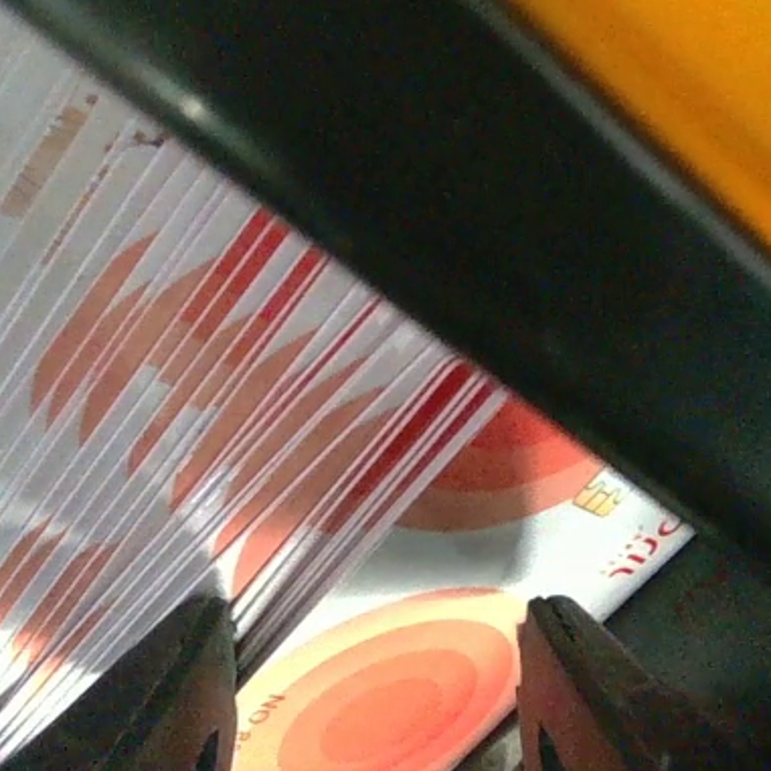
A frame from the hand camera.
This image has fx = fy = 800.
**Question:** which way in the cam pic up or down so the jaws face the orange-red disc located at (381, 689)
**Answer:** Move down in the image.

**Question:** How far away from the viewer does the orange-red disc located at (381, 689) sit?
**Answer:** 4.1 inches, roughly.

